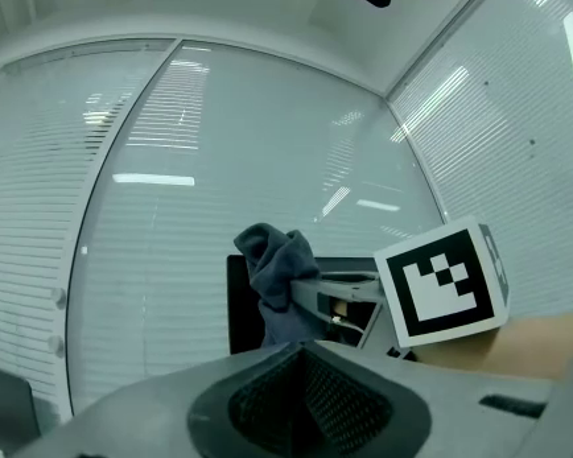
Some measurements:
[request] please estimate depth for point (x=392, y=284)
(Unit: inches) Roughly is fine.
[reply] 4 in
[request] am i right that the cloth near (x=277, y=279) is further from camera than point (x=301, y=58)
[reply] no
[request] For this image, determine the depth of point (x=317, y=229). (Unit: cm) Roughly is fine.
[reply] 56 cm
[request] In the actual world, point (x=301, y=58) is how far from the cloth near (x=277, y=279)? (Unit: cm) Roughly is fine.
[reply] 130 cm
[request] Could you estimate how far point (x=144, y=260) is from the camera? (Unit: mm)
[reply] 376 mm
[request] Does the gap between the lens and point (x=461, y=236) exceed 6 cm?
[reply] yes
